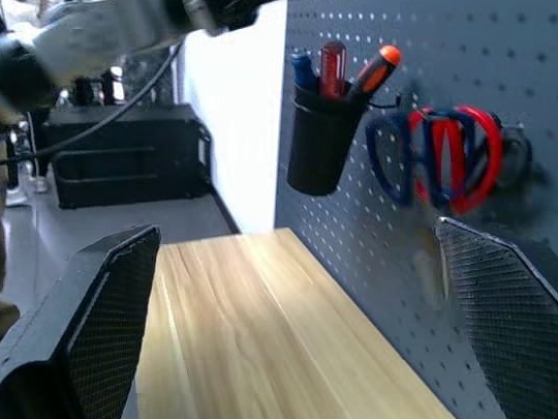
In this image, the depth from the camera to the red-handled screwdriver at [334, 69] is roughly 15 in.
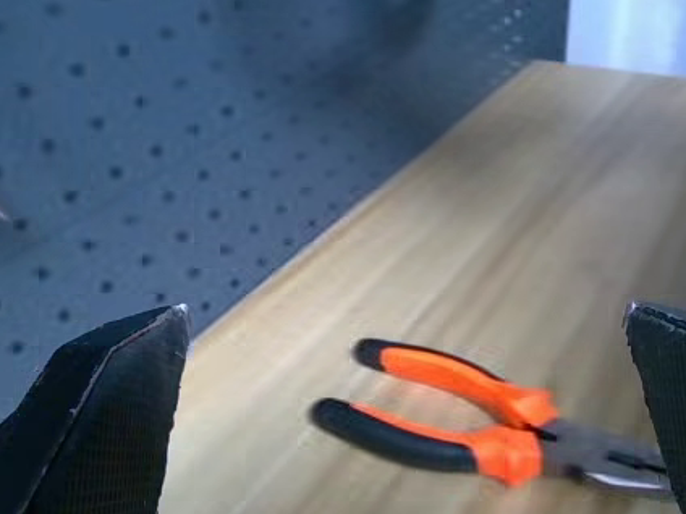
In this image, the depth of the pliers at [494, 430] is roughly 10 in.
